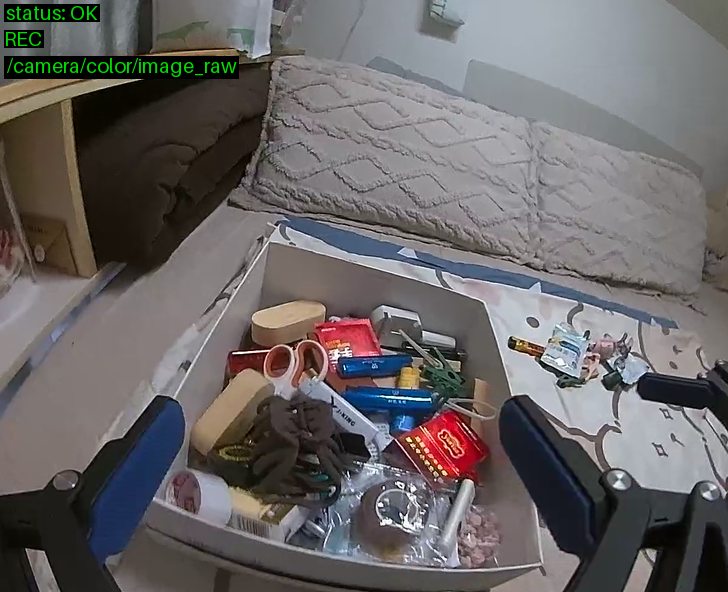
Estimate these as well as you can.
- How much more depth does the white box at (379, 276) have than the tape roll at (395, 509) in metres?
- 0.206 meters.
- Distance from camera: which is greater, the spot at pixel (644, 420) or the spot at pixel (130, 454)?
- The spot at pixel (644, 420).
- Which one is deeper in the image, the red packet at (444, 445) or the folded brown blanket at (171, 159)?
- The folded brown blanket.
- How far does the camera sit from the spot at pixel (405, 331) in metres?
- 0.438 meters.
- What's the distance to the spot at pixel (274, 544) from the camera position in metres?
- 0.164 meters.
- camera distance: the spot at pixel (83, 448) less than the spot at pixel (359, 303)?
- Yes.
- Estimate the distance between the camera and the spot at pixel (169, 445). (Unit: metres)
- 0.093 meters.
